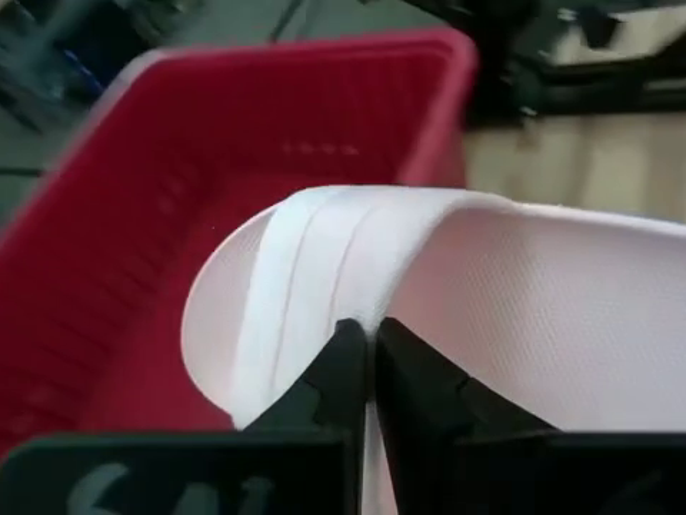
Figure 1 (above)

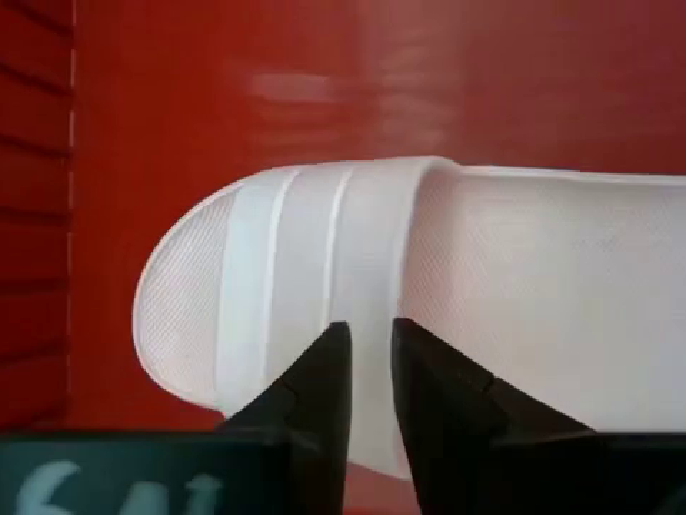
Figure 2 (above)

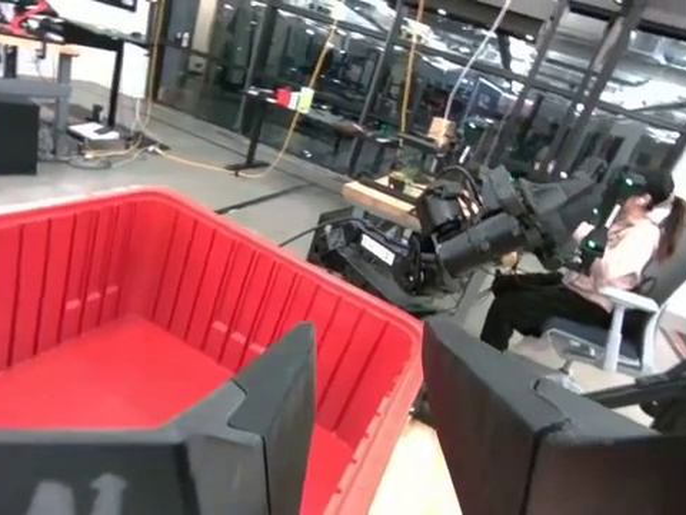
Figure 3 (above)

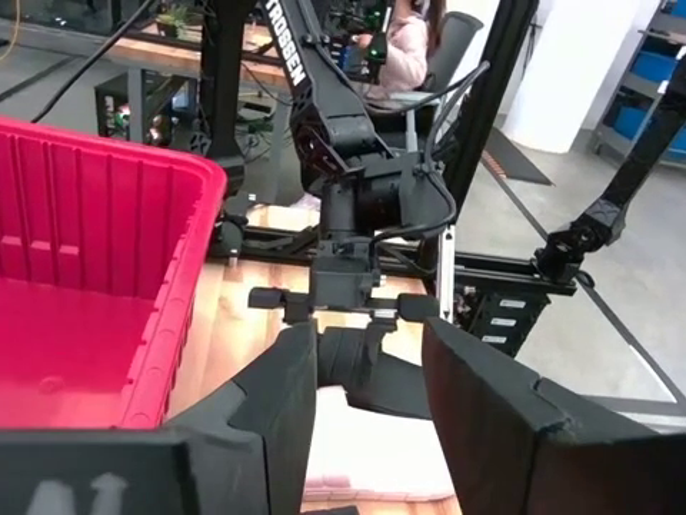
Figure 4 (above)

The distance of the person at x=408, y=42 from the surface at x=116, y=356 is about 1.821 meters.
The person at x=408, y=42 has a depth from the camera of 1.934 meters.
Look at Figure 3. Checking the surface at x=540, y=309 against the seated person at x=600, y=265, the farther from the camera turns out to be the surface at x=540, y=309.
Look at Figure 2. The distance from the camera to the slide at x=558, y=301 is 0.153 meters.
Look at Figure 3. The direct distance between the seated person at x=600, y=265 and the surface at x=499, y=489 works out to 2.111 meters.
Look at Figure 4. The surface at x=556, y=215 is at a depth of 3.587 meters.
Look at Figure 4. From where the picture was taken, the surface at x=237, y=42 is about 0.566 meters away.
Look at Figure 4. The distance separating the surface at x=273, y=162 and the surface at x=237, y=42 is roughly 1.813 meters.
